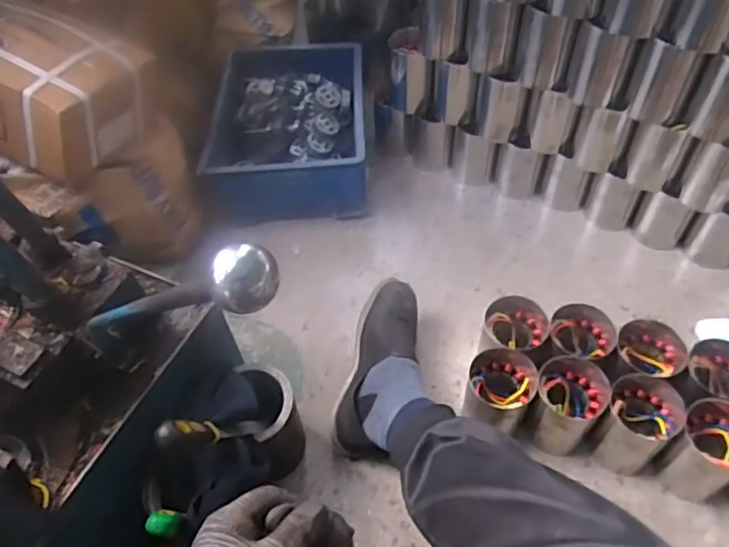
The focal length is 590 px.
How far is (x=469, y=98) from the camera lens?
105.0cm

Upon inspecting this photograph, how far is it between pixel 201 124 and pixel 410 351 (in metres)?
0.60

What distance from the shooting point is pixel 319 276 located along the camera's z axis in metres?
1.05

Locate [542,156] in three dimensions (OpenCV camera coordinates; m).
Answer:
(0.323, -0.211, 1.068)

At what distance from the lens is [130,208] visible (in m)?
0.98

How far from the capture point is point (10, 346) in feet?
1.91

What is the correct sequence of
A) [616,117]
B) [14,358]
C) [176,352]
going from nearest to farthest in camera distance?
[14,358] → [176,352] → [616,117]

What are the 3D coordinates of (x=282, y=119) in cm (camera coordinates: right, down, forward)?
(-15.8, -29.6, 113.3)

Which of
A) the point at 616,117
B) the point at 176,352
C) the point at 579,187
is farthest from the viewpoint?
the point at 579,187

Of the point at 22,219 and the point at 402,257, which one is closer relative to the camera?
the point at 22,219

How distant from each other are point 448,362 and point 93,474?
0.53 metres

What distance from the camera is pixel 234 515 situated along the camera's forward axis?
16.64 inches

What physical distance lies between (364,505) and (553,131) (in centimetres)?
68.1

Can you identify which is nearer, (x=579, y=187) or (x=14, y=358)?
(x=14, y=358)

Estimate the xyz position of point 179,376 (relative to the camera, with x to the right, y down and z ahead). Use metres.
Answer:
(-0.220, 0.122, 0.707)

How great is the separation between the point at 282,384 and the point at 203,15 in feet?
2.31

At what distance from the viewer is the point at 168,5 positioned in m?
1.00

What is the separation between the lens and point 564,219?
3.913ft

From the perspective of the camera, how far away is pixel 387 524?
0.81 meters

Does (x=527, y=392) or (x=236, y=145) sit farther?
(x=236, y=145)

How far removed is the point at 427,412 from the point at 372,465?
5.88 inches

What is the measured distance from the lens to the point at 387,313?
2.891ft

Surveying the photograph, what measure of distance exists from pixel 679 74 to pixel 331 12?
736 mm
